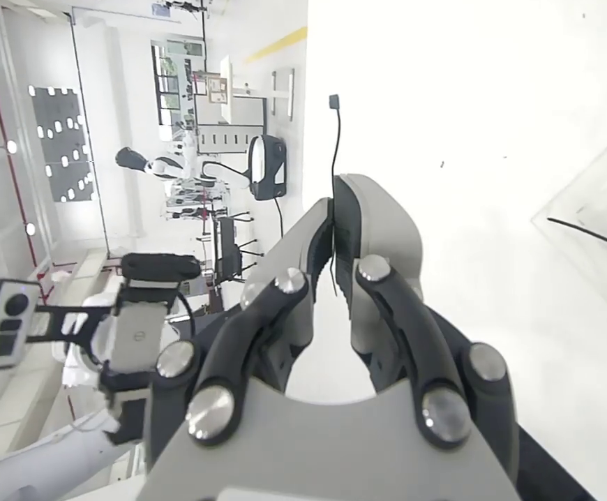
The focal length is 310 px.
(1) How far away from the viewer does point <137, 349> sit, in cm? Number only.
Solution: 31.5
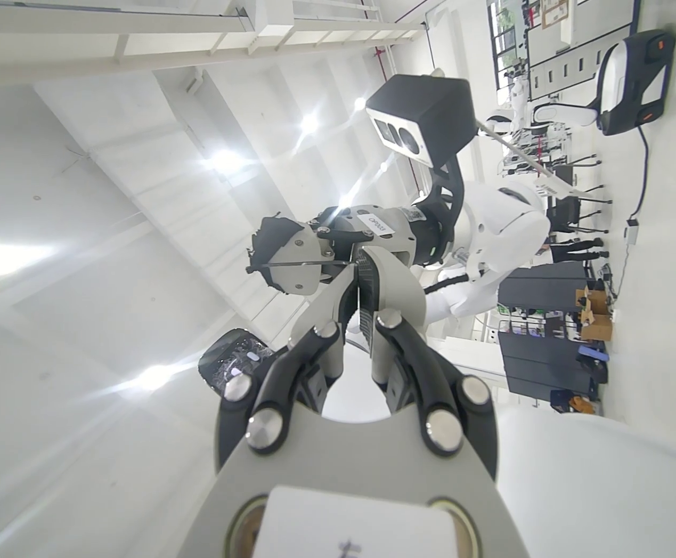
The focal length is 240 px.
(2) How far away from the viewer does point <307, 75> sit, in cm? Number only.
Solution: 397.5
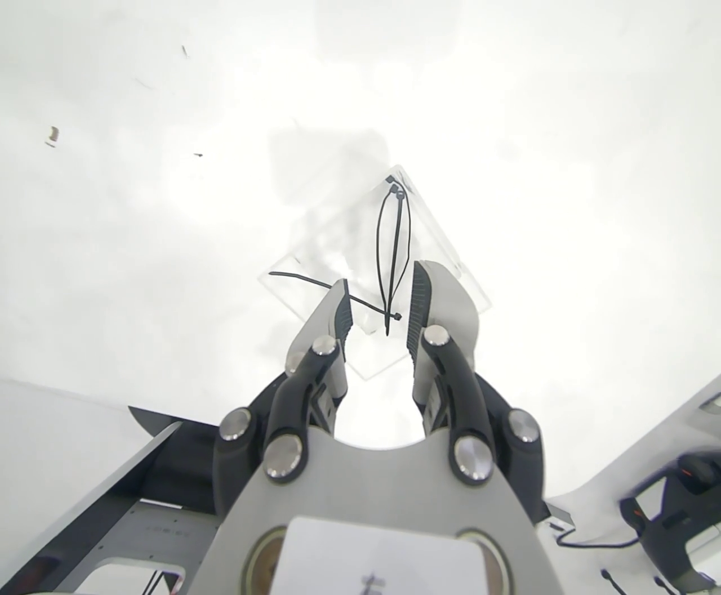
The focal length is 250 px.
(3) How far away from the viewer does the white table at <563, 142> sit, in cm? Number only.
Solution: 14.4
